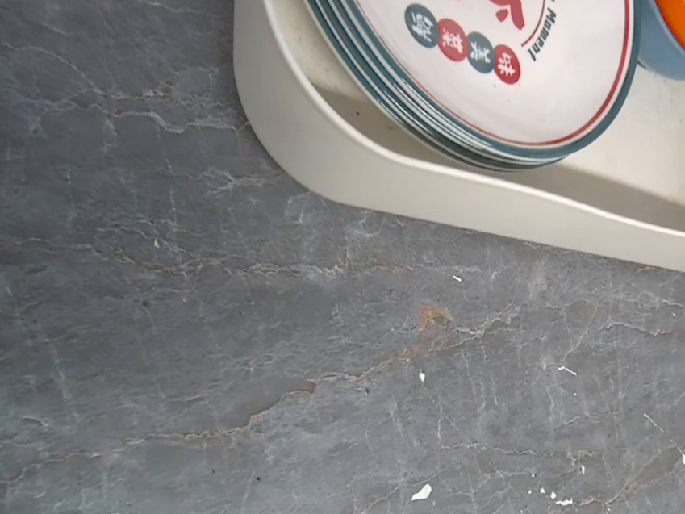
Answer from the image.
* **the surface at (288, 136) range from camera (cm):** 21.8
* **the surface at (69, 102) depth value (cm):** 23.7
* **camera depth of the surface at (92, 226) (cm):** 23.0
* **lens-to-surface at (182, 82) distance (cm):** 25.2
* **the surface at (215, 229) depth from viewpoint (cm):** 24.5
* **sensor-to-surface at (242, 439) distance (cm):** 23.1
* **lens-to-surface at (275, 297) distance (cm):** 24.8
